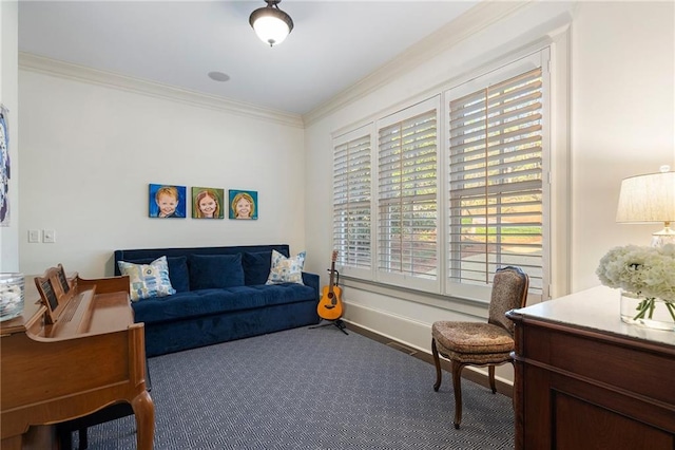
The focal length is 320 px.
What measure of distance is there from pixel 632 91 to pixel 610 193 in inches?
23.1

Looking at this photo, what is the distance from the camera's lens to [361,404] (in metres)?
2.13

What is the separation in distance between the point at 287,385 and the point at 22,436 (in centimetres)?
161

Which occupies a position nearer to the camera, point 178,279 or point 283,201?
point 178,279

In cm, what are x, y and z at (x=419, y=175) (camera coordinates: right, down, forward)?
(79, -48, 307)

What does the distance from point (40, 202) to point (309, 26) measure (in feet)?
10.4

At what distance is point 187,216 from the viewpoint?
3.99m

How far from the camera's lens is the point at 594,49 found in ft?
6.39

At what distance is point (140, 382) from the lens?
116cm

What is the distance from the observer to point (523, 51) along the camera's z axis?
2.28 m

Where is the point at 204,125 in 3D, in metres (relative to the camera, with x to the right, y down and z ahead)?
(-1.74, -1.30, 4.12)

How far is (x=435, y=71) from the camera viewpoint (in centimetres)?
291

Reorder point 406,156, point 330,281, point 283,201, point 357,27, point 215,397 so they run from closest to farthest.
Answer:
point 215,397, point 357,27, point 406,156, point 330,281, point 283,201

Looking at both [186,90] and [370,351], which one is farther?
[186,90]

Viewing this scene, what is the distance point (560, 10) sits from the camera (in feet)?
6.81

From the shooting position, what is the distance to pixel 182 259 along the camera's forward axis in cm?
370

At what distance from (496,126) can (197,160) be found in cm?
344

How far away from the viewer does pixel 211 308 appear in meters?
3.27

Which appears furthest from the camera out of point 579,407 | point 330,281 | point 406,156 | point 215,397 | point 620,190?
point 330,281

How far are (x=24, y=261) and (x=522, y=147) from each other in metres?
4.57

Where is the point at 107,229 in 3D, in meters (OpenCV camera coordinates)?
(-2.57, 0.05, 3.53)

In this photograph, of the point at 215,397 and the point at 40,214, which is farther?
the point at 40,214

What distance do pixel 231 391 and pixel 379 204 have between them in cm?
227
